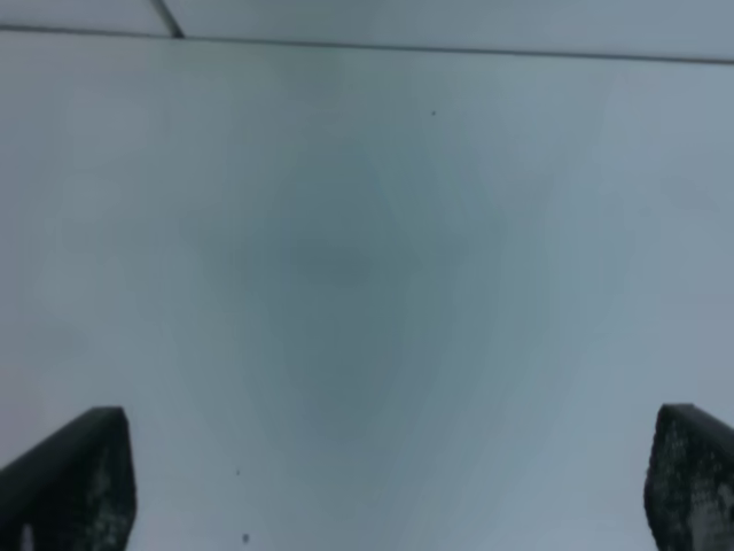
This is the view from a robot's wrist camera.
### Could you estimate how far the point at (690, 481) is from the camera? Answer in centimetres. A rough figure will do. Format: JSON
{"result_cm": 11}

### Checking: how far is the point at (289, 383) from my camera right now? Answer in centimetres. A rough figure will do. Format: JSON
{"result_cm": 32}

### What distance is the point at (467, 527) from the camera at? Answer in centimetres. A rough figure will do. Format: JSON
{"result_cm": 32}

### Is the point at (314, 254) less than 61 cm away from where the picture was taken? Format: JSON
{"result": true}

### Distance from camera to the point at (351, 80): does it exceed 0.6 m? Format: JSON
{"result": false}

